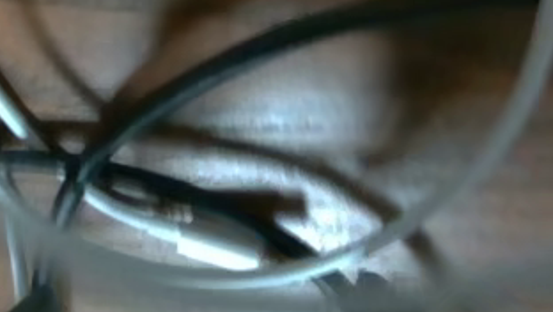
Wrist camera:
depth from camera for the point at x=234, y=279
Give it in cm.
Close to 12.2 cm.

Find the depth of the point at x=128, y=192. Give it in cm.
Depth: 11.6 cm.

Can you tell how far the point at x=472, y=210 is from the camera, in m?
The camera is 0.112 m from the point at x=472, y=210.

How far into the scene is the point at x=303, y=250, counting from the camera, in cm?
Around 12.0 cm.

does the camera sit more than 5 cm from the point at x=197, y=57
yep

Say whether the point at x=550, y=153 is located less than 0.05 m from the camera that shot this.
nope

